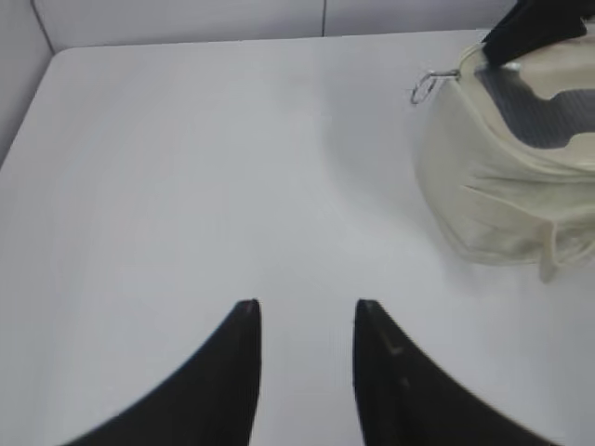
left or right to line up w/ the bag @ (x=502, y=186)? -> Right, as far as I can tell.
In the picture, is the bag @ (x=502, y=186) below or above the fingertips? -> In the picture, the bag @ (x=502, y=186) is above the fingertips.
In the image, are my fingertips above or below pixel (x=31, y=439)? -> The fingertips appear above pixel (x=31, y=439) in the image.
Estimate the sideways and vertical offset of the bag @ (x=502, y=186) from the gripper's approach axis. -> Move the gripper 15.4 cm to the right and 3.6 cm down.
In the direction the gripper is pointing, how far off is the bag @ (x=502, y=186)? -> Approx. 24.0 cm.
